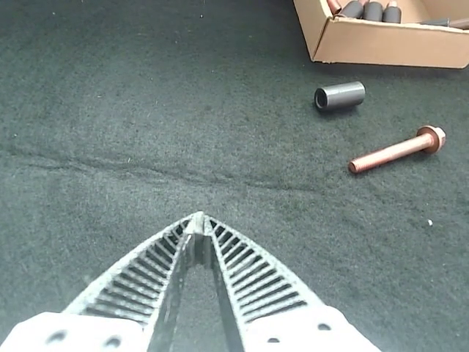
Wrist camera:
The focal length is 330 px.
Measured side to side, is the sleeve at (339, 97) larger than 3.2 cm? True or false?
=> False
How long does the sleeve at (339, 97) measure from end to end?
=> 3.6 cm
